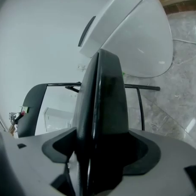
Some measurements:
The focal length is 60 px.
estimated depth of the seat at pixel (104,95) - 8.9 centimeters
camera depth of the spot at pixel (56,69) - 69.4 centimeters
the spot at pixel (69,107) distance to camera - 100.5 centimeters
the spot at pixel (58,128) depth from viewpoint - 70.8 centimeters
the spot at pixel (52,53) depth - 58.8 centimeters
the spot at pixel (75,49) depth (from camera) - 63.6 centimeters
